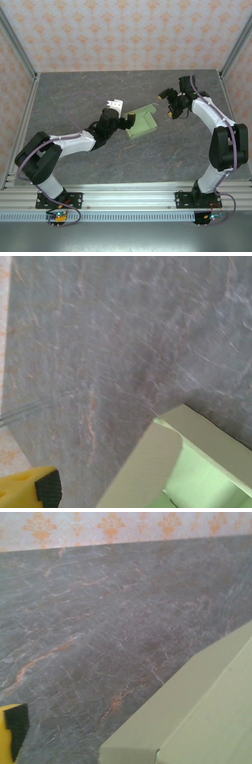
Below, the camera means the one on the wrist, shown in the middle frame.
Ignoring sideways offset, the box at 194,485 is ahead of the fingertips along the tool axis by 11.6cm.
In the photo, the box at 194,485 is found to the right of the gripper.
